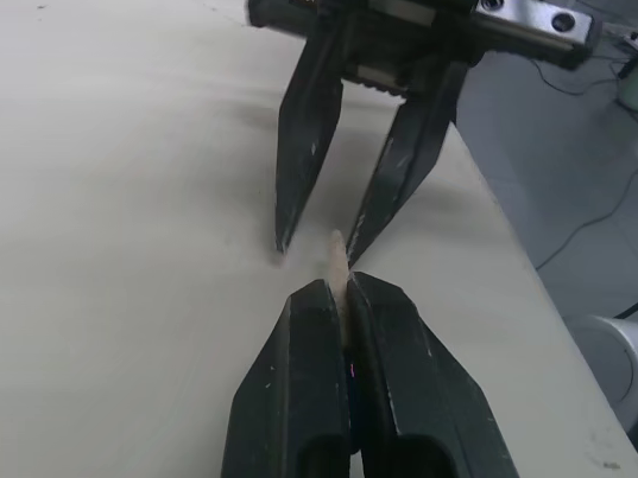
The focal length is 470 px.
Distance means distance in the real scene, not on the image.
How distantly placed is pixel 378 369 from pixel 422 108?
9.8 centimetres

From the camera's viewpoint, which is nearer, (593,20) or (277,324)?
(277,324)

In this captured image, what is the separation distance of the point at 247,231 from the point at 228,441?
93 mm

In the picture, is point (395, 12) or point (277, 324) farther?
point (395, 12)

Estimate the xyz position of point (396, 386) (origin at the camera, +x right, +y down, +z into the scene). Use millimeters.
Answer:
(10, 20, 63)

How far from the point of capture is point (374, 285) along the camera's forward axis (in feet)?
0.282

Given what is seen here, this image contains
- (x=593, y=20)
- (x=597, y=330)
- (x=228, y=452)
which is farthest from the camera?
(x=597, y=330)

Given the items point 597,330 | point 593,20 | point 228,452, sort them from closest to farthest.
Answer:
point 228,452 → point 593,20 → point 597,330

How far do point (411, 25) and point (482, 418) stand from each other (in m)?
0.116

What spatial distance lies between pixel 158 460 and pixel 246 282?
5.3 cm

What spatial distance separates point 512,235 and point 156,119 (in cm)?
14.3

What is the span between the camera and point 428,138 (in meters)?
0.139

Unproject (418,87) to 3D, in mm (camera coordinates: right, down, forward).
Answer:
(30, -47, 146)

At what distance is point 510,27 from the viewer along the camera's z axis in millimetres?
131

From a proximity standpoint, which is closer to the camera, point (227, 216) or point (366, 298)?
point (366, 298)

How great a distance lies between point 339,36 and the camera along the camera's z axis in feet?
0.478

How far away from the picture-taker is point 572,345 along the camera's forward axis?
0.480ft

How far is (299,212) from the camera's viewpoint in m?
0.136

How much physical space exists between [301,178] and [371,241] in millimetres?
27

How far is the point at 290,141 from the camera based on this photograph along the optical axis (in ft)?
0.452

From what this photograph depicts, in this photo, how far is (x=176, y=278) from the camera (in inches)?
5.17

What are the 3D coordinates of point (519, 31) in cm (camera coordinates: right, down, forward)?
(5.5, -5.7, 13.1)

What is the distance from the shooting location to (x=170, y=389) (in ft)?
0.356
